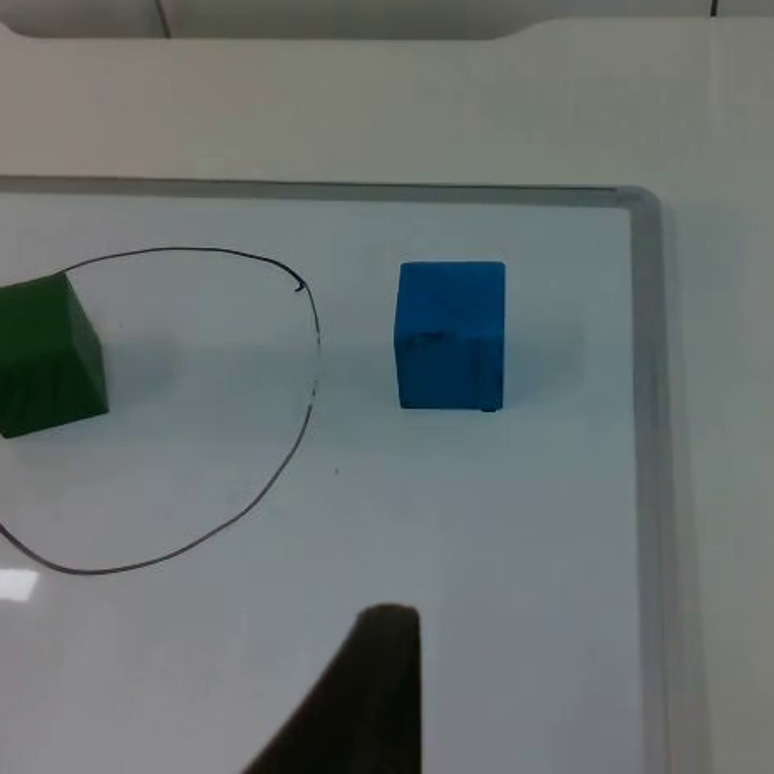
**Say someone nudges the green cube at pixel (36,356) straight away from the middle of the picture. Would it slide right or left?**
left

**With x set to the blue cube at pixel (451,337)'s center column, would img[:, :x] contain the green cube at pixel (36,356)'s center?**
yes

